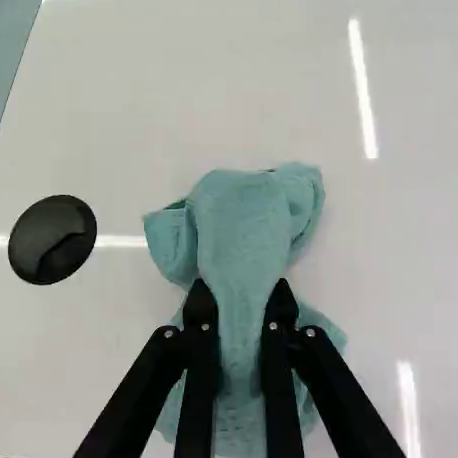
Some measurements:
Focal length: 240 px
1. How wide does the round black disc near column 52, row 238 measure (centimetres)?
Approximately 9.1 cm.
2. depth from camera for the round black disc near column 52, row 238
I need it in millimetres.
It's roughly 229 mm from the lens.
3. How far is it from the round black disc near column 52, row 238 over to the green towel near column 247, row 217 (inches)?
That's roughly 8.2 in.
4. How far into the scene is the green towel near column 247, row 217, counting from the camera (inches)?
The camera is 5.3 in from the green towel near column 247, row 217.
